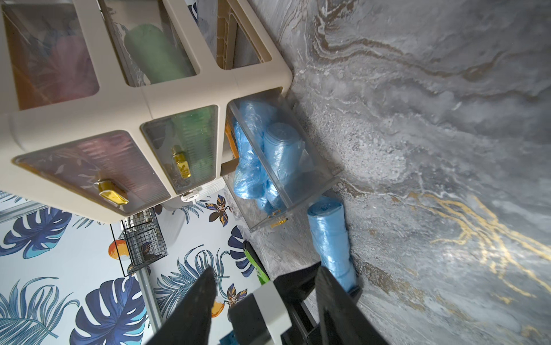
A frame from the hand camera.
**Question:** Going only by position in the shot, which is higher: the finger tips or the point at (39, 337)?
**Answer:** the finger tips

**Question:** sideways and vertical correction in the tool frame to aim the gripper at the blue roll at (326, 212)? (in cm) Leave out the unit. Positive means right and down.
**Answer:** (6.1, 4.3)

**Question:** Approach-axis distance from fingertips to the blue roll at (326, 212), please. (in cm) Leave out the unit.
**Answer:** 10.3

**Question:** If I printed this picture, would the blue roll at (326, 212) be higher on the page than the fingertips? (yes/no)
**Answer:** yes

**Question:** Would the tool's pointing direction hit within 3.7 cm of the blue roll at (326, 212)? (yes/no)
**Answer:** no

